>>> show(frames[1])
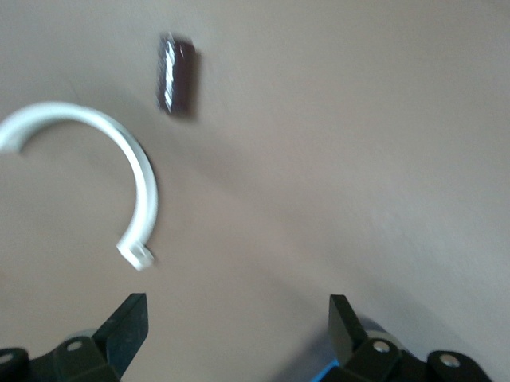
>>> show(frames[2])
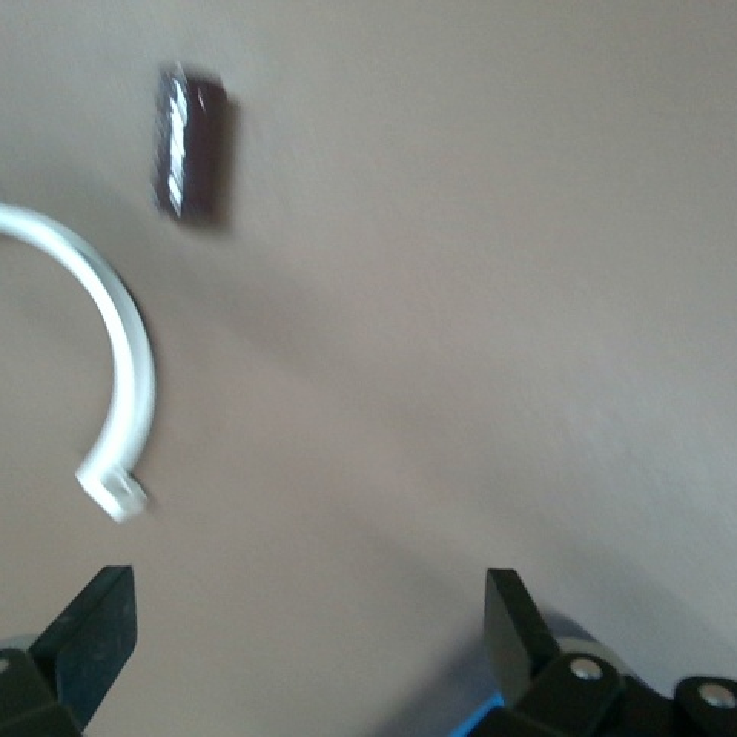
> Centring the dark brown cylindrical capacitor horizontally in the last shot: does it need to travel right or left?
right
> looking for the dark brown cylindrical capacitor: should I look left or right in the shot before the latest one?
left
